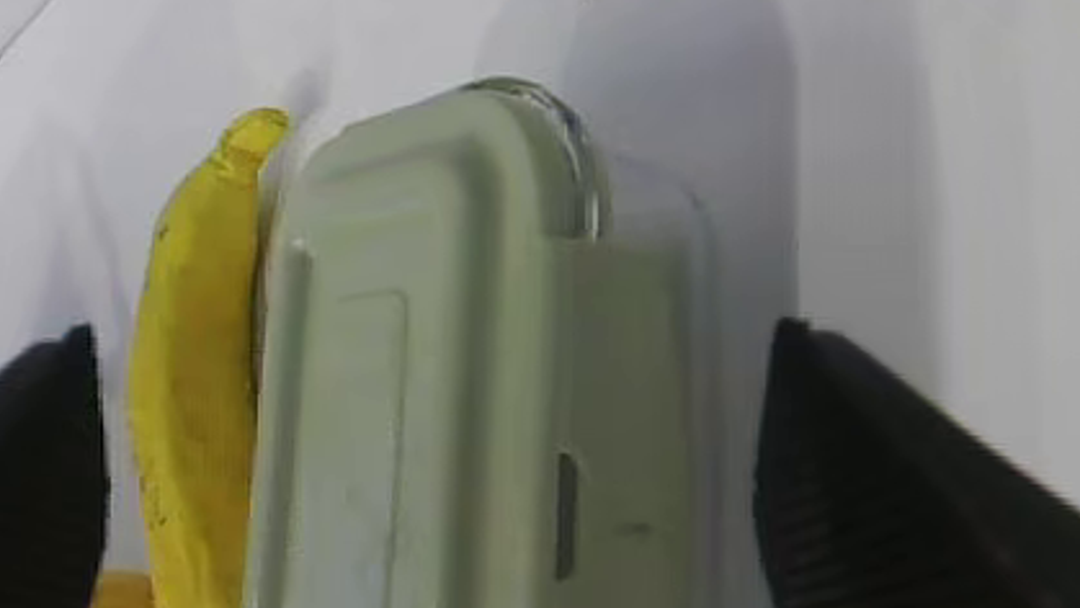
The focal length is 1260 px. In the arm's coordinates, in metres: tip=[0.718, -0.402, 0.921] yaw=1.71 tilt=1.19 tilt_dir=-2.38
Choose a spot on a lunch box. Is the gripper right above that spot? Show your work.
Lunch box: at (460, 498)
Going straight down, the gripper lands at: (1058, 499)
Error right in the picture ≈ -0.067 m
Error up in the picture ≈ 0.004 m
Picture right, in the arm's axes = (cos(yaw), sin(yaw)) = (cos(1.71), sin(1.71)) = (-0.139, 0.990)
Picture up, in the arm's axes = (-sin(yaw), cos(yaw)) = (-0.990, -0.139)
Move = error right * picture right + error up * picture up = -0.067 * (-0.139, 0.990) + 0.004 * (-0.990, -0.139) = (0.005, -0.067) m
Goal = tip + move = (0.718, -0.402) + (0.005, -0.067) = (0.723, -0.469) m
Distance to move = sqrt(0.005^2 + (-0.067)^2) = 0.067 m
Lined up (within 0.02 m)? 0.067 >= 0.02, so no
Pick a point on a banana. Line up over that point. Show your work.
Banana: at (197, 395)
Going straight down, the gripper lands at: (1058, 499)
Error right in the picture ≈ -0.256 m
Error up in the picture ≈ 0.063 m
Picture right, in the arm's axes = (cos(yaw), sin(yaw)) = (cos(1.71), sin(1.71)) = (-0.139, 0.990)
Picture up, in the arm's axes = (-sin(yaw), cos(yaw)) = (-0.990, -0.139)
Move = error right * picture right + error up * picture up = -0.256 * (-0.139, 0.990) + 0.063 * (-0.990, -0.139) = (-0.027, -0.262) m
Goal = tip + move = (0.718, -0.402) + (-0.027, -0.262) = (0.691, -0.664) m
Distance to move = sqrt((-0.027)^2 + (-0.262)^2) = 0.263 m
Lined up to begin with (within 0.02 m)? 0.263 >= 0.02, so no
